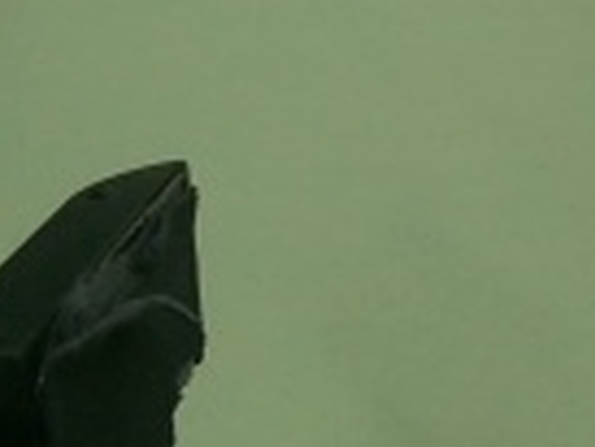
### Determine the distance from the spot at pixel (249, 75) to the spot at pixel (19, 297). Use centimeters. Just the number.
19.7

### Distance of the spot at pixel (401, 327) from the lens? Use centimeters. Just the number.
21.4

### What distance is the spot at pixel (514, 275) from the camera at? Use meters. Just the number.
0.213

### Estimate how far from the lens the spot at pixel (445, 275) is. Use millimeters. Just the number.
218

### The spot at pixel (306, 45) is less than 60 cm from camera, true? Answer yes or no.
Yes.

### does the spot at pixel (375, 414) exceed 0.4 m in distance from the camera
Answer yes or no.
No.

